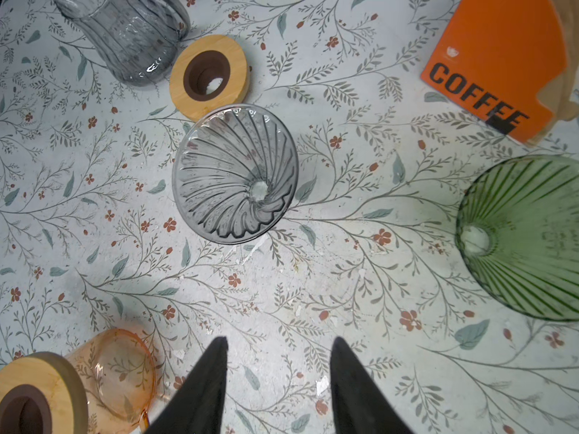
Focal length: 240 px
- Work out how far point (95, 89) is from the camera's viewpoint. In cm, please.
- 34.2 centimetres
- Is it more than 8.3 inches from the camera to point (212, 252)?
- yes
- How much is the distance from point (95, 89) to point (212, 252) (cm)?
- 29.6 centimetres
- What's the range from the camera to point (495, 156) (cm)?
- 23.8 centimetres
